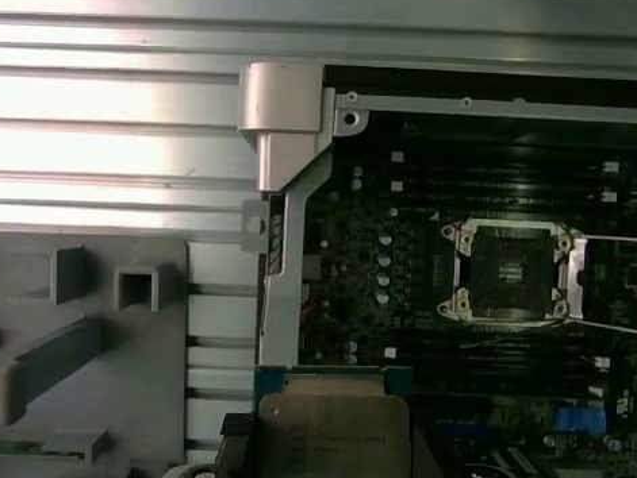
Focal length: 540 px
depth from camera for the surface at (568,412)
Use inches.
approx. 15.3 inches

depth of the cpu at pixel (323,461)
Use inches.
approx. 6.0 inches

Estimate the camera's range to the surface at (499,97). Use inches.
approx. 9.2 inches

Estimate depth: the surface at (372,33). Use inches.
approx. 15.7 inches

